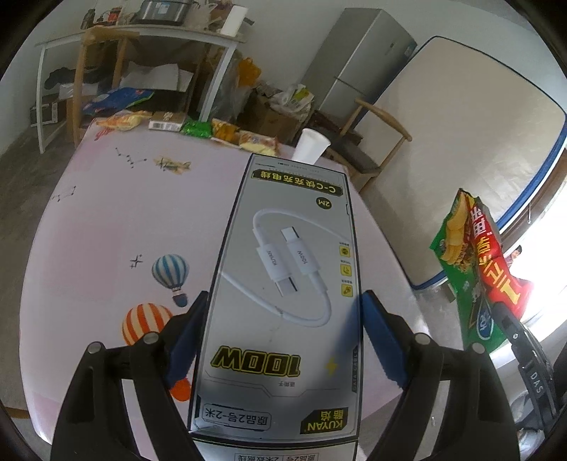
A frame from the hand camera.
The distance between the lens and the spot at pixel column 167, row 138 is 36 cm.
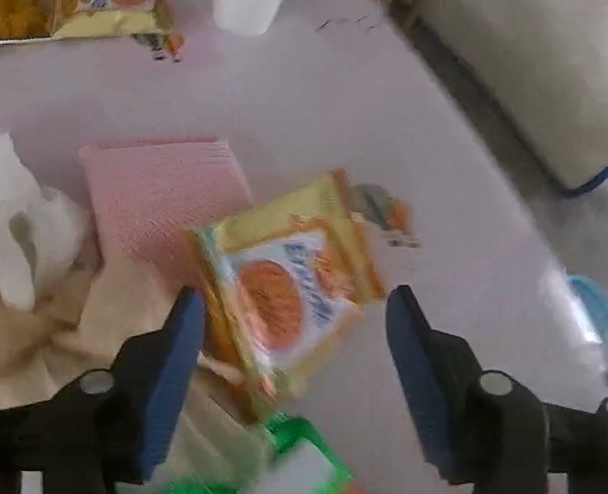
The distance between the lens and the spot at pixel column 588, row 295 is 75 cm.
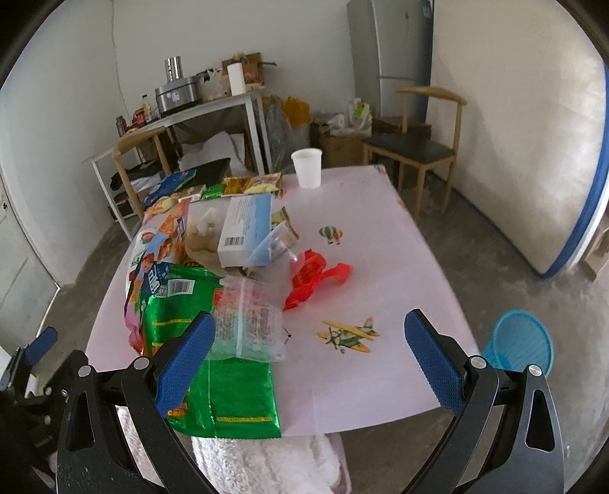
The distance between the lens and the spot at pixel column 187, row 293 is 26 cm.
